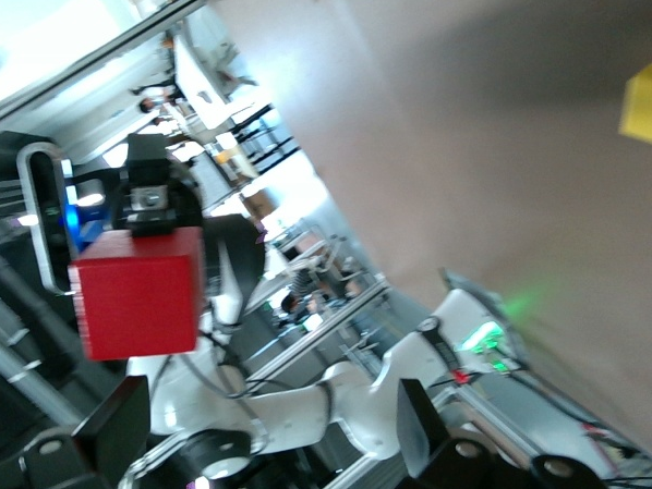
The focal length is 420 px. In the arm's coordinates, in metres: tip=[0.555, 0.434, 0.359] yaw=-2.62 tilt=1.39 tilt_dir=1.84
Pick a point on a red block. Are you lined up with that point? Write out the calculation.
Red block: pixel (139, 293)
Going straight down, the gripper lands: right of the picture
Gap right in the picture ~ -0.061 m
Gap up in the picture ~ 0.008 m
Picture right, in the arm's axes = (cos(yaw), sin(yaw)) = (cos(-2.62), sin(-2.62)) = (-0.867, -0.498)
Picture up, in the arm's axes = (-sin(yaw), cos(yaw)) = (0.498, -0.867)
Move = gap right * picture right + gap up * picture up = -0.061 * (-0.867, -0.498) + 0.008 * (0.498, -0.867) = (0.057, 0.023) m
New position = tip + move = (0.555, 0.434) + (0.057, 0.023) = (0.612, 0.457) m
Distance to move = sqrt(0.057**2 + 0.023**2) = 0.061 m
Lined up (within 0.02 m)? 0.061 >= 0.02, so no
